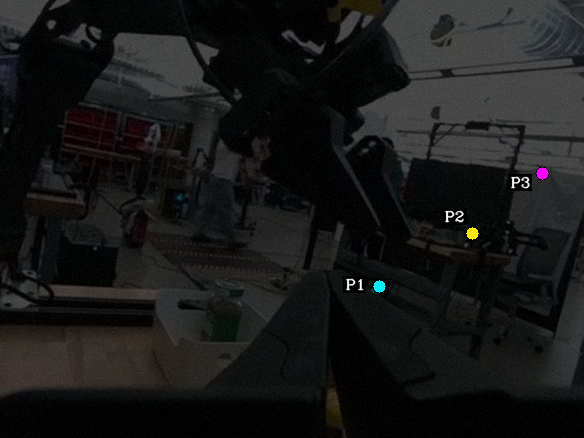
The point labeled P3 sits 4.38 m from the camera.
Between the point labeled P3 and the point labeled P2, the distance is 1.29 m.
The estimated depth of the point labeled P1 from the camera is 3.60 m.
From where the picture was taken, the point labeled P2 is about 3.67 m away.
